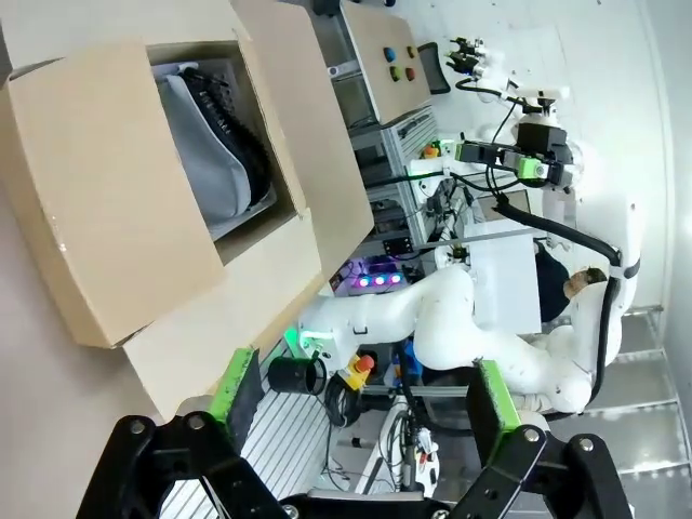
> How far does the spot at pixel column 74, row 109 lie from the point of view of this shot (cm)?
25.6 cm
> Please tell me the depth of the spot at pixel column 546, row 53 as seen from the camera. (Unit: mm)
2374 mm
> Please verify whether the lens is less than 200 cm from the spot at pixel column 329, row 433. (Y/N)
Y
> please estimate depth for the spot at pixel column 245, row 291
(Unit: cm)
43.5 cm
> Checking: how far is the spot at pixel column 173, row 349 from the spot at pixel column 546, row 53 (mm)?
3106 mm
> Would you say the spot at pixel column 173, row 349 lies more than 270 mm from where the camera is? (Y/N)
Y
